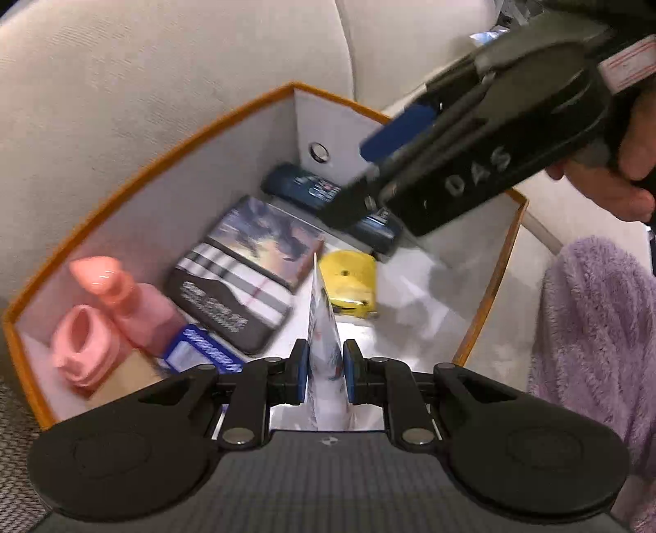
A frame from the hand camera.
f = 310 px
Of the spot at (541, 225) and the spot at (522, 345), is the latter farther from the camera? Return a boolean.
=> False
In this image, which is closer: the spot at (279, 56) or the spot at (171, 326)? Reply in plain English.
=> The spot at (171, 326) is nearer.
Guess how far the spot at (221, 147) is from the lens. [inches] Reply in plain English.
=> I'd estimate 8.5 inches.
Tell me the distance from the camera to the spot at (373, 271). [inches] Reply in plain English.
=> I'd estimate 9.9 inches.
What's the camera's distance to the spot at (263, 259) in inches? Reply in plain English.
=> Estimated at 10.1 inches.
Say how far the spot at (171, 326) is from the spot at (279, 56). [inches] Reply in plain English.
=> 10.9 inches or so.
